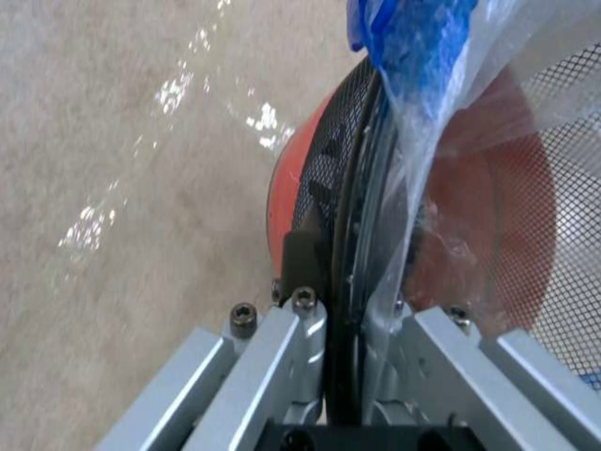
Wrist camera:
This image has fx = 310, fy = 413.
Camera distance of pixel x=466, y=130? (in m) Answer in a sentence.
Answer: That's 0.198 metres.
Could you estimate how far pixel x=258, y=144 is from the camera? (in m) Tell me briefly.
Answer: Maybe 0.458 metres.
what is distance of pixel x=242, y=161 to the camera
(in m) Answer in a sentence.
Answer: It's about 0.452 metres away.
Please compare pixel x=536, y=359 and pixel x=303, y=395 and say which is nearer to the camera. Answer in a sentence.
Answer: That's pixel x=536, y=359.
